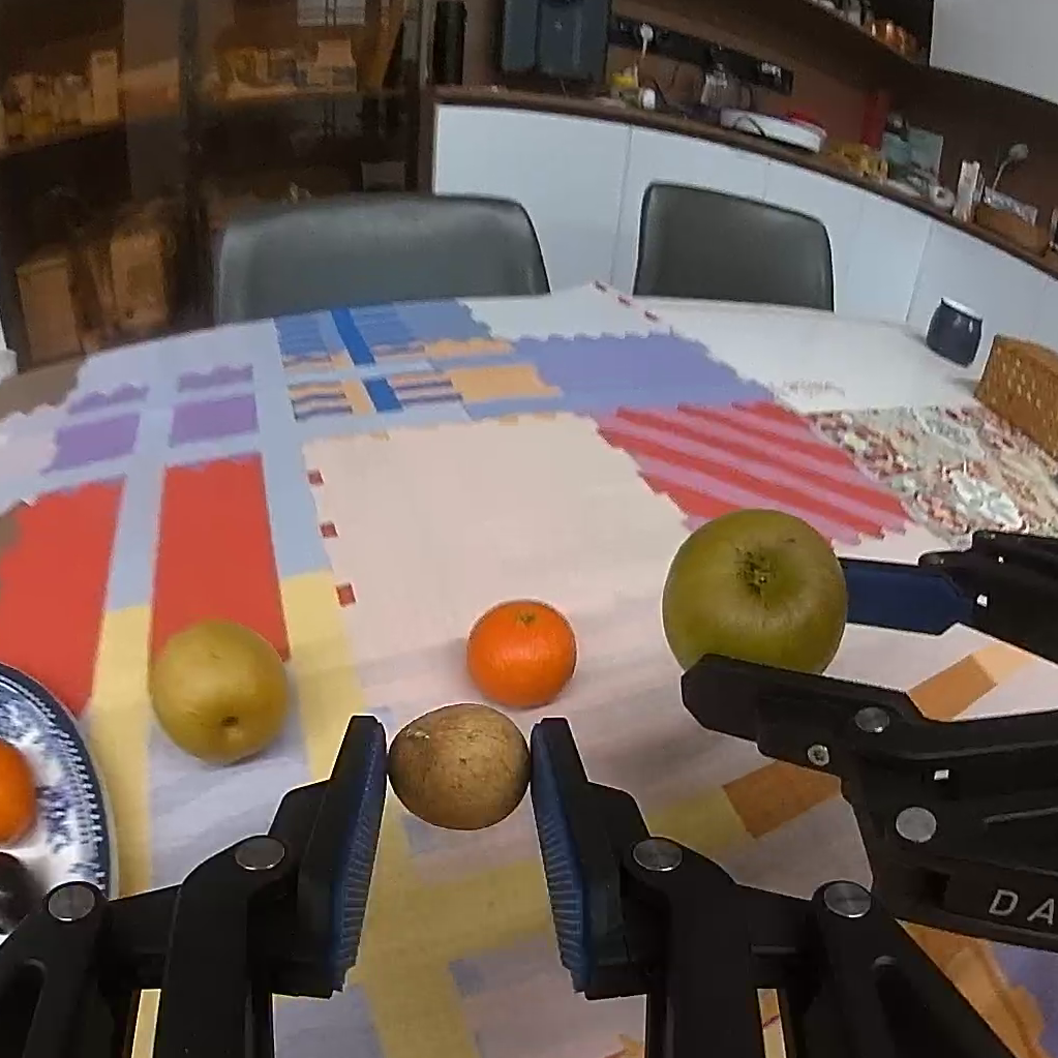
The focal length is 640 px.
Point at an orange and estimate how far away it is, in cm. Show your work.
Pixel: (520, 652)
Opposite edges: (464, 654), (577, 654)
Span in the image = 577 - 464 = 113 px
True span ≈ 4.1 cm
Depth = focal length × true span / span in the image = 640 × 4.1 / 113 = 23.2 cm
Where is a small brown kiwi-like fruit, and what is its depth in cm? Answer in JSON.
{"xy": [459, 767], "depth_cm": 10.9}
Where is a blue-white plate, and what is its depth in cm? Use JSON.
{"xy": [72, 760], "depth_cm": 19.0}
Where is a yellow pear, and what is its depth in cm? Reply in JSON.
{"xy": [219, 690], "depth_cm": 18.9}
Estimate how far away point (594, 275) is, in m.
1.176
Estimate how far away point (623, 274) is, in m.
1.195
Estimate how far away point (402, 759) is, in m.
0.115
